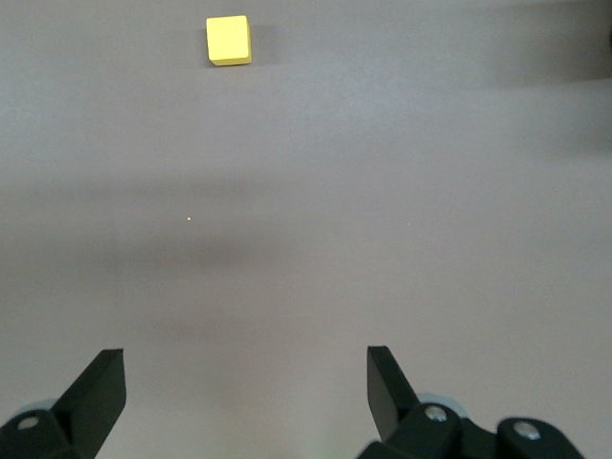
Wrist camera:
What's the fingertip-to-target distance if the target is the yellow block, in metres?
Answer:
0.426 m
